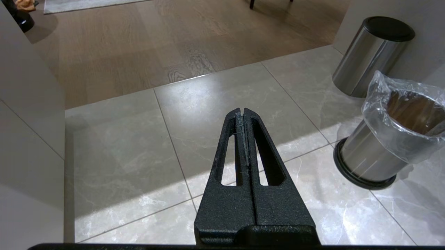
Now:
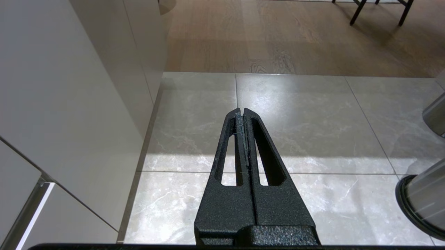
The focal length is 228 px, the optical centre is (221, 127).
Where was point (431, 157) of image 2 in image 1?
[350, 117]
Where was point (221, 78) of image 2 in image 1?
[139, 98]
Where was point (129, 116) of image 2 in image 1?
[25, 196]
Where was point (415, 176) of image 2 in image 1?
[345, 140]
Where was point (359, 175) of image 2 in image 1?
[302, 156]
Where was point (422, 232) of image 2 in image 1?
[363, 188]
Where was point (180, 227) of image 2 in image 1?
out of view
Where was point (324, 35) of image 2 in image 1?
[230, 24]
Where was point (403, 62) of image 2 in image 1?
[304, 35]
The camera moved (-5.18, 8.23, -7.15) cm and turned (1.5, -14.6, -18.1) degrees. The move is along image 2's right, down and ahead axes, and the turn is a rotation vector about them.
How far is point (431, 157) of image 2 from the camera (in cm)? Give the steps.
Match in image 1: (350, 117)
Lens distortion: small
Without the rotation = (350, 117) rotated by (-1.5, 14.6, 18.1) degrees = (436, 181)
Parallax in y = 181 − 157 = 24 px
Pixels from centre = 181 − 127 = 54 px
Depth = (focal length × move down − pixels from centre × move ahead) ÷ parallax = (228 × 8.23 − 54 × (-7.15)) ÷ 24 = (1876.44 − (-386.1)) ÷ 24 = 2262.54 ÷ 24 = 94.3 cm
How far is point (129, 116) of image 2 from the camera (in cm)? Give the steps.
Match in image 1: (25, 196)
Lens distortion: small
Without the rotation = (25, 196) rotated by (-1.5, 14.6, 18.1) degrees = (98, 145)
Parallax in x = 98 − 129 = -31 px
Pixels from centre = 98 − 221 = -123 px
Depth = (focal length × move right − pixels from centre × move ahead) ÷ parallax = (228 × (-5.18) − (-123) × (-7.15)) ÷ (-31) = (-1181.04 − 879.45) ÷ (-31) = -2060.49 ÷ (-31) = 66.5 cm
